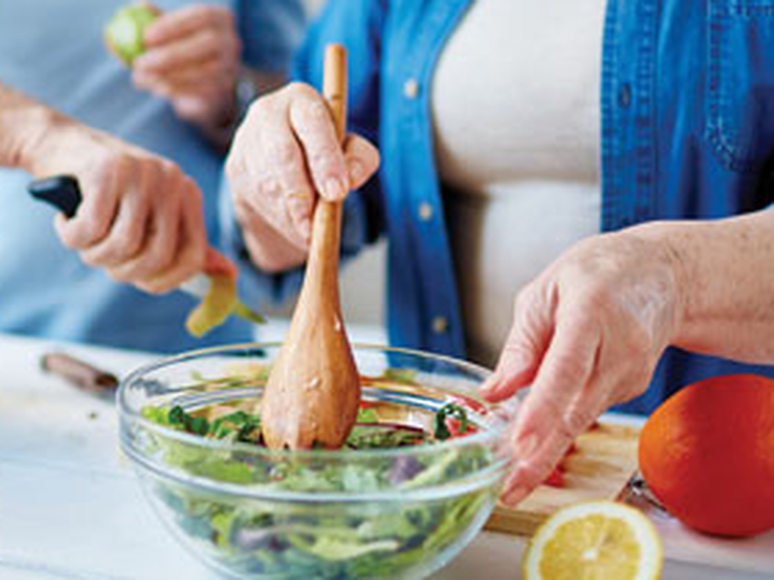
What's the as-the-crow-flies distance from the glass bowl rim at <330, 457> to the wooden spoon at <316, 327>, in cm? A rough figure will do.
15 cm
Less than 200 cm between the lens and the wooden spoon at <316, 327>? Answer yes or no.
Yes
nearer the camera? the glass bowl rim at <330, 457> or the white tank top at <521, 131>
The glass bowl rim
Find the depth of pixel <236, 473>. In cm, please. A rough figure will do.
96 cm
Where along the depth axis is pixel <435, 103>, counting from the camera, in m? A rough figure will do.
1.51 m
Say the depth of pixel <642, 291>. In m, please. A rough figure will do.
1.03 m
